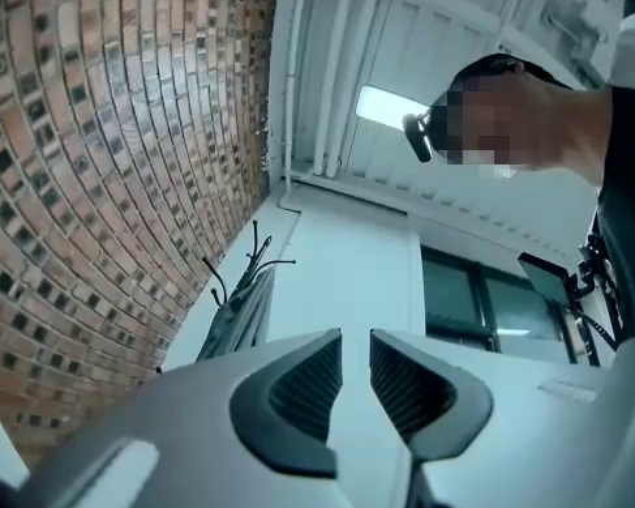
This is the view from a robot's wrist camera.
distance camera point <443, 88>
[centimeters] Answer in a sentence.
The distance between the lens and point <443, 88> is 98 centimeters.
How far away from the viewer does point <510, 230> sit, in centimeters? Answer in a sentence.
Along the camera's viewing axis, point <510, 230> is 164 centimeters out.
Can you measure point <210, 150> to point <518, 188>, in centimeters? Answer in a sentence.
The actual distance between point <210, 150> and point <518, 188> is close to 256 centimeters.
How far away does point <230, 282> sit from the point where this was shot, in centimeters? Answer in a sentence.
Point <230, 282> appears at a camera distance of 123 centimeters.
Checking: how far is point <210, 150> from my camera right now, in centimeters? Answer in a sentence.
From where the picture was taken, point <210, 150> is about 86 centimeters away.
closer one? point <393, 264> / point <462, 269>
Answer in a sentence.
Of point <462, 269> and point <393, 264>, the one nearer the lens is point <393, 264>.
